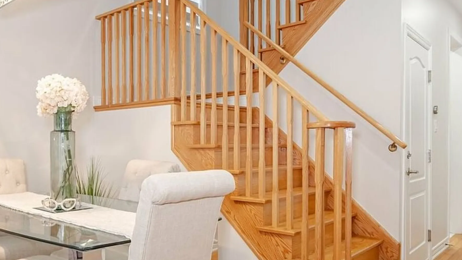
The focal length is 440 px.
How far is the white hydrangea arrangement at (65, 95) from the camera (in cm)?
241.0
